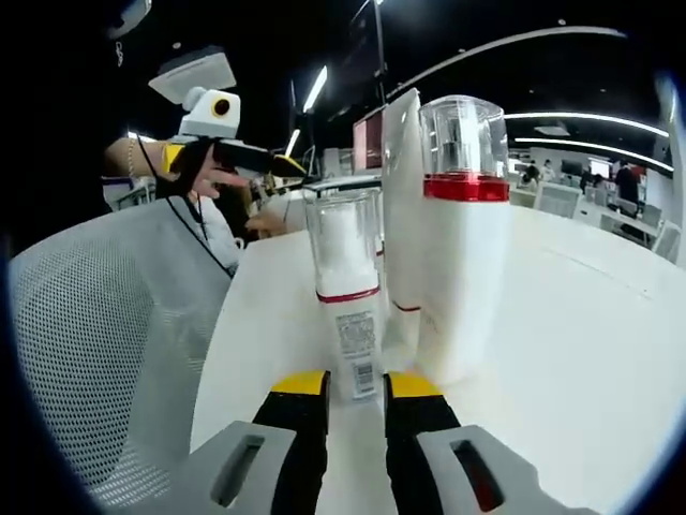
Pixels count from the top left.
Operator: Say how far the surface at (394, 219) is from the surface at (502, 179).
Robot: approximately 76 millimetres
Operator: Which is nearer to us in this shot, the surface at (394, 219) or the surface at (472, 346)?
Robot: the surface at (472, 346)
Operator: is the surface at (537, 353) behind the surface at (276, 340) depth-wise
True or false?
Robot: false
